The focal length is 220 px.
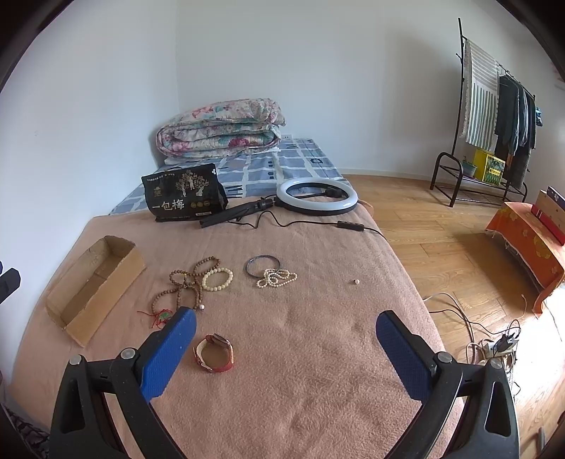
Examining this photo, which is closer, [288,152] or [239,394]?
[239,394]

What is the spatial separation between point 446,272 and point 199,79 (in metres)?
1.989

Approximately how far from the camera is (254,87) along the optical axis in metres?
1.273

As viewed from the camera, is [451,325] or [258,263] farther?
[451,325]

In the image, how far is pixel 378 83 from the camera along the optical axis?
1.247 m

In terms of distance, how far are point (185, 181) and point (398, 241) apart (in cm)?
99.5

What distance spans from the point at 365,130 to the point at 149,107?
5.194 ft

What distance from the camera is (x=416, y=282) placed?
79.6 cm

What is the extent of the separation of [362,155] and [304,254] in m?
1.547

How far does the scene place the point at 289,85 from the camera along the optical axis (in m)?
1.282

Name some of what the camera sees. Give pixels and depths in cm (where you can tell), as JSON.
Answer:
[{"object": "clothes rack", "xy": [494, 116]}, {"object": "dark bangle", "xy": [263, 266]}, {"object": "loose bead", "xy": [356, 281], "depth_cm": 38.6}, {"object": "red watch", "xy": [214, 353], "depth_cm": 28.2}, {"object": "pearl chain", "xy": [277, 277]}, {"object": "pink blanket", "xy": [317, 353], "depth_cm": 28.5}]

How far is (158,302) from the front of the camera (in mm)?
355

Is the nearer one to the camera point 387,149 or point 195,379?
point 195,379

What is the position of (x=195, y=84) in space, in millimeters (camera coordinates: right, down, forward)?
(-668, -1206, 1197)

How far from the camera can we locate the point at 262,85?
1271 mm

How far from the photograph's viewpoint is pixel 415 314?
12.79 inches

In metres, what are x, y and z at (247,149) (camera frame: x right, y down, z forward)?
(-0.207, -0.540, 1.136)

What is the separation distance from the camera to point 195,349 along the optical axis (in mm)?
284
